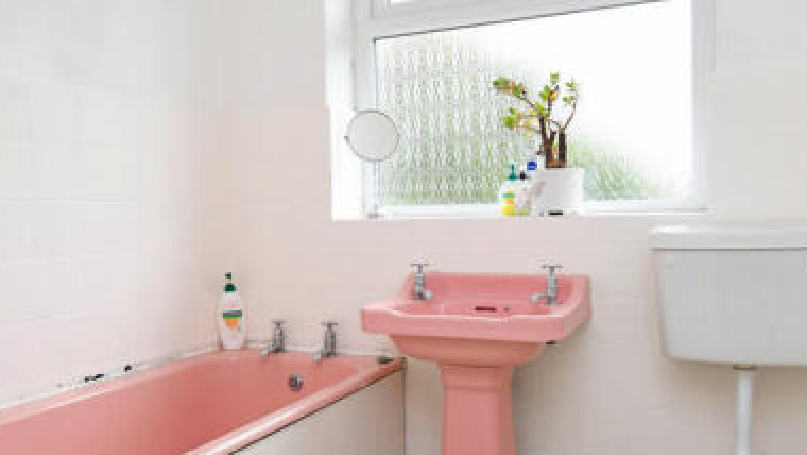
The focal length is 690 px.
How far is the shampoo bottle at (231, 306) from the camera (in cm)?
233.5
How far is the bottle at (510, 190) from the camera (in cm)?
207.8
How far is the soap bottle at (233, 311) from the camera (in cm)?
233.5
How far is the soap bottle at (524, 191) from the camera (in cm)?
208.2
